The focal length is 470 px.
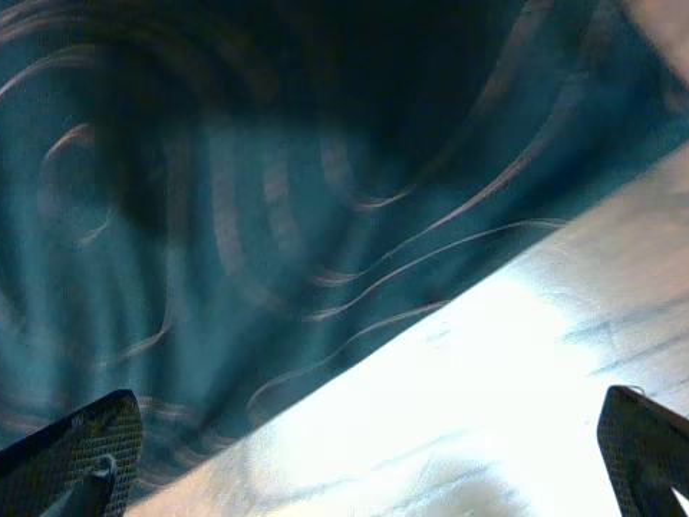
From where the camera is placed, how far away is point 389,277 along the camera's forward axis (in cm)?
13.7

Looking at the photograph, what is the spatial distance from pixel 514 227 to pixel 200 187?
88mm

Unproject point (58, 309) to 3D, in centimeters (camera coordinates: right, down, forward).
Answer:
(-8.6, 1.5, 14.3)

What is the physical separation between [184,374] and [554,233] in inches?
4.79

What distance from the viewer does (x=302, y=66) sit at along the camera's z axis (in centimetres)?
11.6

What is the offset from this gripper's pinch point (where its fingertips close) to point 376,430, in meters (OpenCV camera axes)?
(0.007, 0.024, 0.064)

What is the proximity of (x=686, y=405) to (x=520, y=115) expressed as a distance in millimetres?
119

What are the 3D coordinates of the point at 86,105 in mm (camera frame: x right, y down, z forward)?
(-65, -39, 120)

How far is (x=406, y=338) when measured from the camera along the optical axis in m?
0.145

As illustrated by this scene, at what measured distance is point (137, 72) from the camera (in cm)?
11.7

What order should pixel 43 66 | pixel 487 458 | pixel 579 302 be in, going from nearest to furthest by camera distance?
pixel 43 66 < pixel 579 302 < pixel 487 458

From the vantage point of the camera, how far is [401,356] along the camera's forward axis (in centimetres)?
14.8

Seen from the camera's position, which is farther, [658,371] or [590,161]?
[658,371]

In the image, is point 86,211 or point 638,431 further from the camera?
point 86,211

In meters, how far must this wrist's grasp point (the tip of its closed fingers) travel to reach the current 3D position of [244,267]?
0.062

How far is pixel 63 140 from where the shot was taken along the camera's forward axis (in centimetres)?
12.4

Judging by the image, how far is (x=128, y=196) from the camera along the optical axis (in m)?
0.129

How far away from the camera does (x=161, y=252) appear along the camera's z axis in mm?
135

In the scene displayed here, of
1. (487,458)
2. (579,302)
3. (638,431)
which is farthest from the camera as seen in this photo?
(487,458)

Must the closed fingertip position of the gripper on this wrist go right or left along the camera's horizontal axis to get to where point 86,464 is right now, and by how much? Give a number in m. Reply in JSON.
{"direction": "left", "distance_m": 0.048}

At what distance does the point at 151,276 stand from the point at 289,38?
0.077 m

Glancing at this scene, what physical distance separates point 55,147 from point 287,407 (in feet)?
0.334

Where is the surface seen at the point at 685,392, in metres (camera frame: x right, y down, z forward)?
(0.116, 0.046, 0.151)

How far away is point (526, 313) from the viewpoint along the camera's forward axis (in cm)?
14.1

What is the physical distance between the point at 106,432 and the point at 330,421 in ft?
0.275

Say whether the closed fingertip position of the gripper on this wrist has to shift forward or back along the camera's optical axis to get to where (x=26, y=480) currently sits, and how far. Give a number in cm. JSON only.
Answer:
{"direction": "back", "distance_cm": 2.6}
